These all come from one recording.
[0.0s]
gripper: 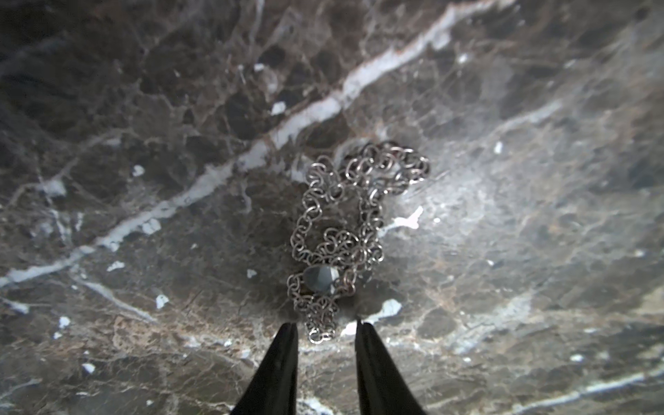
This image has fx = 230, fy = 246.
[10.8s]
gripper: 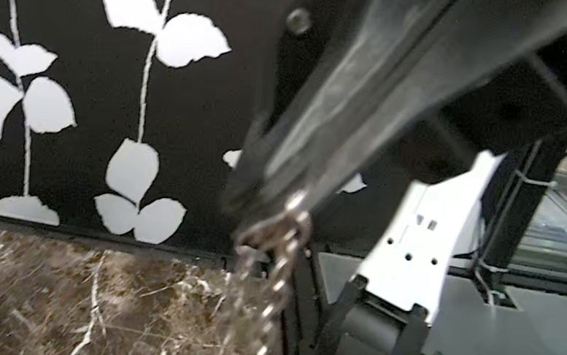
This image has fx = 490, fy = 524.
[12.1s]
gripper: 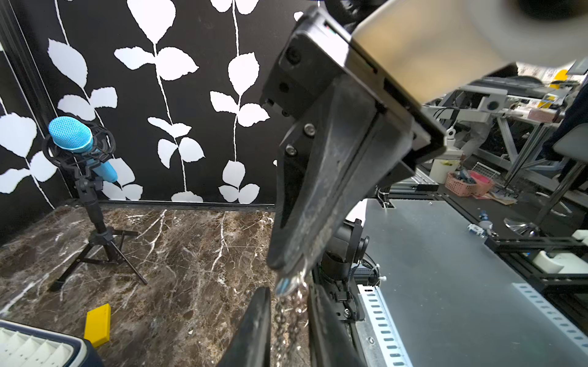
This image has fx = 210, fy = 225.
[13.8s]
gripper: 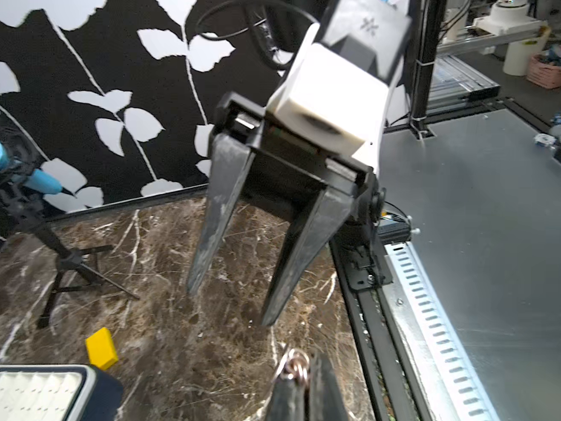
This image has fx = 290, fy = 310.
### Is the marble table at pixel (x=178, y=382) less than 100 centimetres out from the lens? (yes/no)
Yes.

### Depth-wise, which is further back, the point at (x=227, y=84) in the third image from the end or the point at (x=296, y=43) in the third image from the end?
The point at (x=227, y=84) in the third image from the end.

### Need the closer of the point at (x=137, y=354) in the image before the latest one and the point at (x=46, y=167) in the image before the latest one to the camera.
The point at (x=137, y=354) in the image before the latest one.

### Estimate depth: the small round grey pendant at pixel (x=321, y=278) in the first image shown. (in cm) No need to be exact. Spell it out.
Ten centimetres.

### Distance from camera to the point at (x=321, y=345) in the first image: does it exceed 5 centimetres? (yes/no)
Yes.

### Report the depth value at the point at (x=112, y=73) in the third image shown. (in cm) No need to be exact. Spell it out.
Fifty-five centimetres.

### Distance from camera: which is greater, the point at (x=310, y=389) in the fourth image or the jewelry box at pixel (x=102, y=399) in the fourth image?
The jewelry box at pixel (x=102, y=399) in the fourth image.

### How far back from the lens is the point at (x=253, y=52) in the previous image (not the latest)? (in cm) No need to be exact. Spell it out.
Fifty-four centimetres.

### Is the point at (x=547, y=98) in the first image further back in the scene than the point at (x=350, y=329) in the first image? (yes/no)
No.

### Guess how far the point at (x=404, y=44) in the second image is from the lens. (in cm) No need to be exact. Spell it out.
Ten centimetres.

